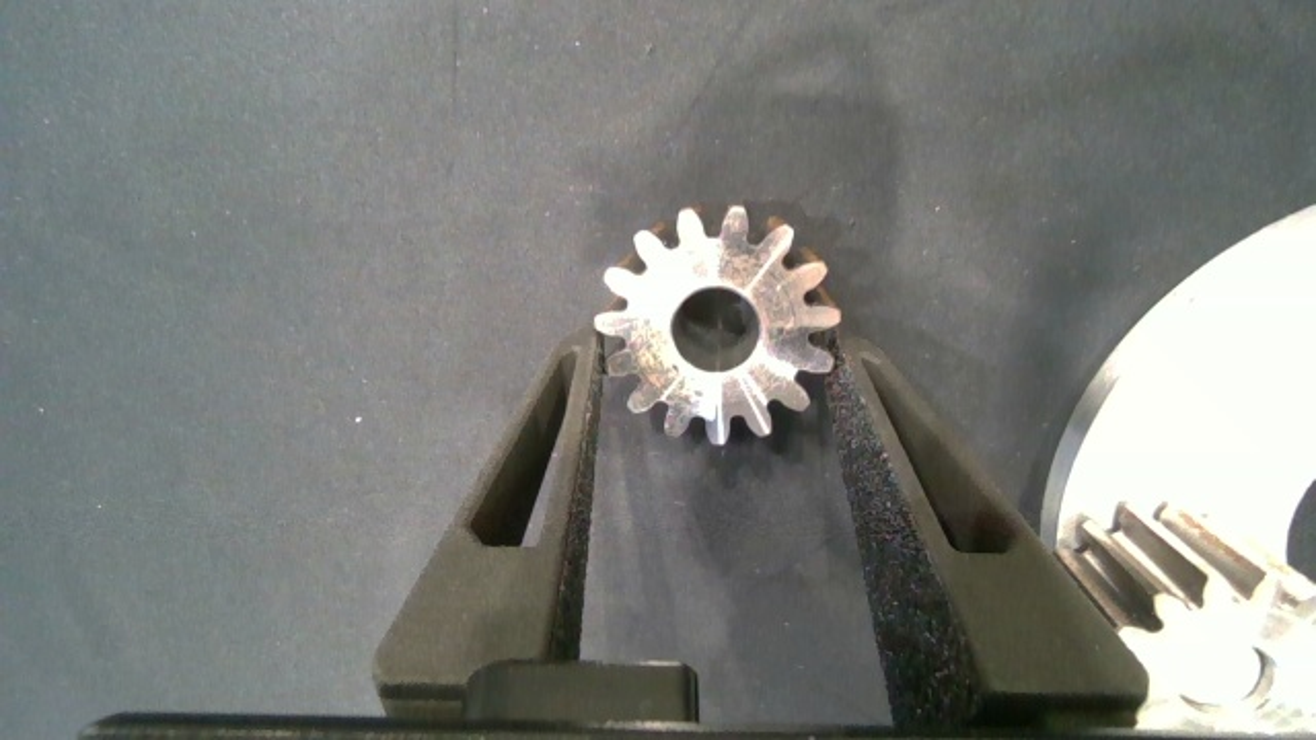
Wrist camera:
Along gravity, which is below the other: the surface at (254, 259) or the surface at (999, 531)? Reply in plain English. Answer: The surface at (254, 259) is lower.
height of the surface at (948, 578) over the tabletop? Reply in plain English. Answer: Its height is 2.8 inches.
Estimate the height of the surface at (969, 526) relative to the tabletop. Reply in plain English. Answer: It's 2.3 inches up.
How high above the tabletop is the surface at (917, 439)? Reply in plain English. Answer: Its height is 1.8 inches.
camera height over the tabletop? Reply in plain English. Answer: It's 5.5 inches up.
